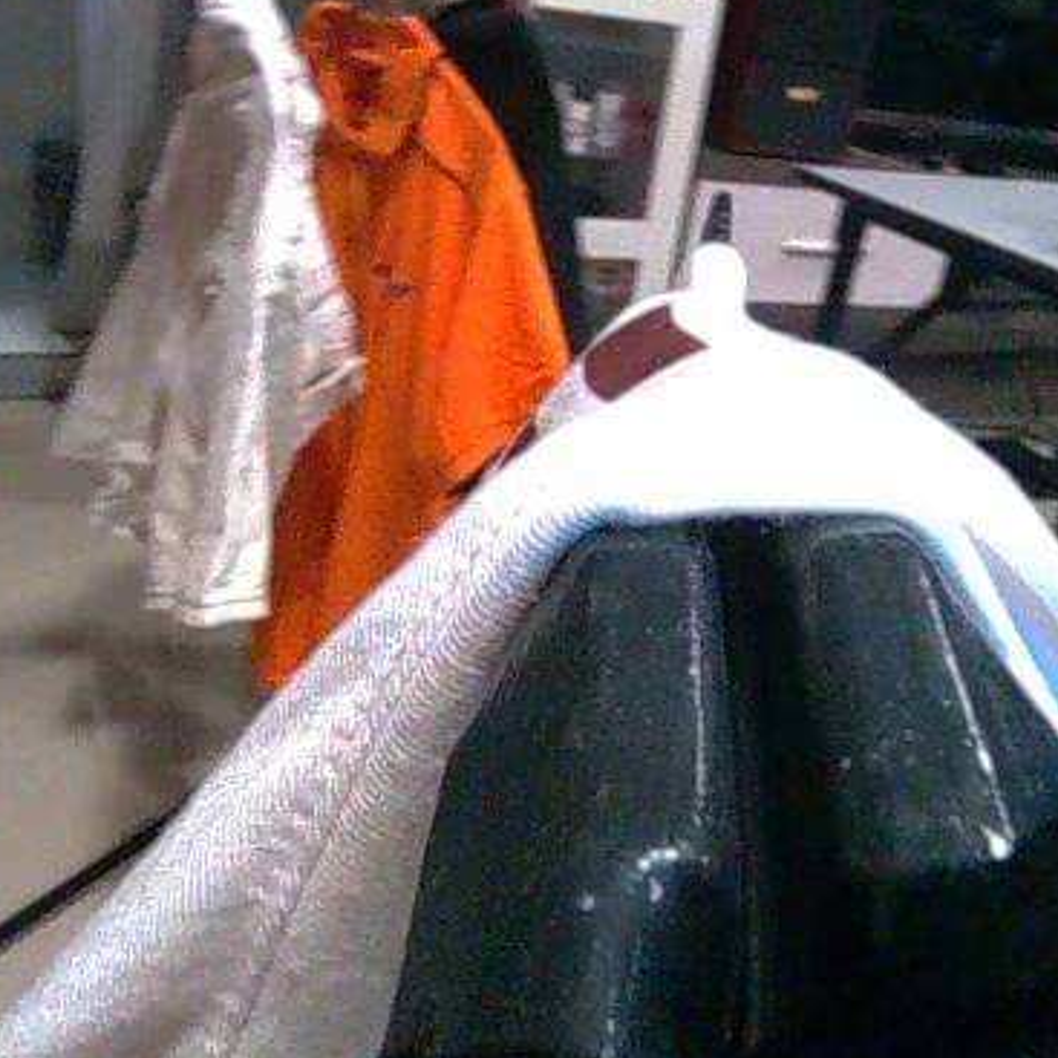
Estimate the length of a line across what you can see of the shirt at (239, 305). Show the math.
Actual span ≈ 17.2 cm
Opposite edges: (128, 270), (354, 342)
Span in the image = √((354 − 128)² + (342 − 270)²) = 237 px
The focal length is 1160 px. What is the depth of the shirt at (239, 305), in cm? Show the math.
Distance from the camera = focal length × actual span ÷ span in the image = 1160 × 17.2 ÷ 237 = 84.2 cm
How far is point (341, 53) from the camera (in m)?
0.93
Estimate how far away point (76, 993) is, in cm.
9.0
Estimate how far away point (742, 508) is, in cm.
8.0
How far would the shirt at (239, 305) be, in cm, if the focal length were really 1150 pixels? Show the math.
Distance from the camera = focal length × actual span ÷ span in the image = 1150 × 17.2 ÷ 237 = 83.5 cm
